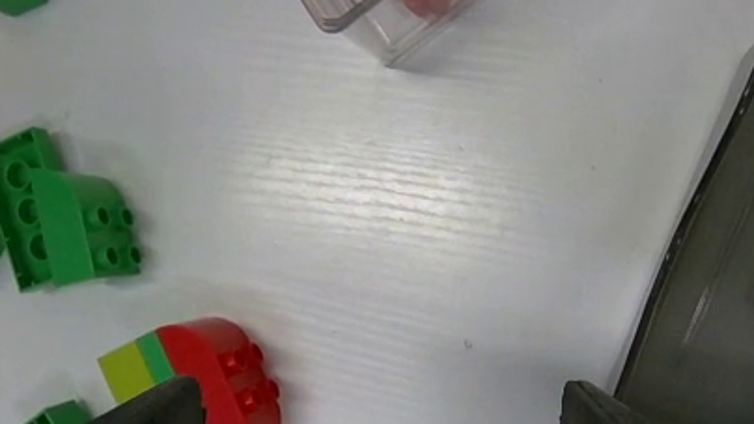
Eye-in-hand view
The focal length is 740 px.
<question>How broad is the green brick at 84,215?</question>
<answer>~3.5 centimeters</answer>
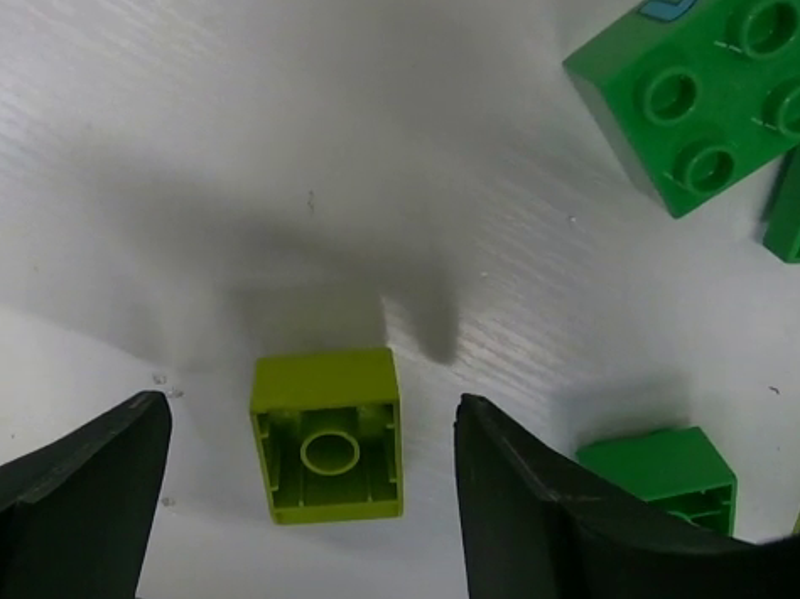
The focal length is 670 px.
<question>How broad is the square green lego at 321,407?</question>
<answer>~3.1 centimeters</answer>
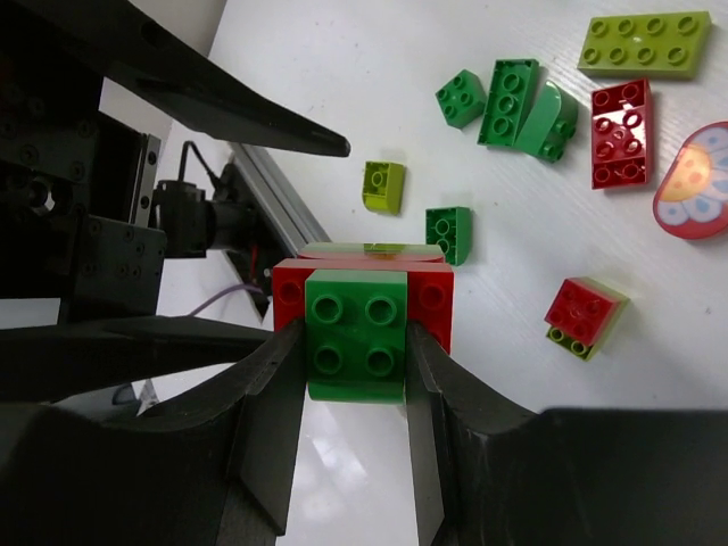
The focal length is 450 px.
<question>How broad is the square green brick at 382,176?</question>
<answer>~3.7 centimeters</answer>
